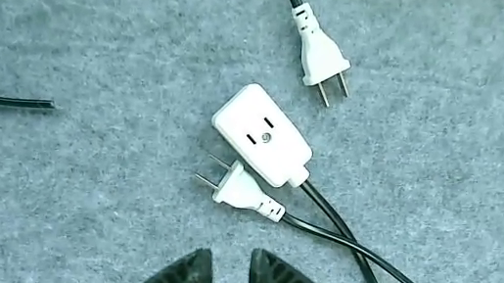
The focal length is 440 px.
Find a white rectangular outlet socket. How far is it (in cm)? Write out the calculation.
Pixel: (251, 121)
Edge pixels: (231, 99), (304, 179)
Apparent size = √((304 - 231)² + (179 - 99)²) = 108 px
Physical size ≈ 5.7 cm
Distance from the camera = focal length · physical size / apparent size = 440 · 5.7 / 108 = 23.2 cm
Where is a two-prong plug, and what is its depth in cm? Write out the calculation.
Pixel: (325, 63)
Edge pixels: (303, 64), (335, 42)
Apparent size = √((335 - 303)² + (64 - 42)²) = 39 px
Physical size ≈ 2.0 cm
Distance from the camera = focal length · physical size / apparent size = 440 · 2.0 / 39 = 22.6 cm
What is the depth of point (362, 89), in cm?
24.6
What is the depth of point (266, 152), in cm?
22.3
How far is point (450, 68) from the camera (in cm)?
25.1
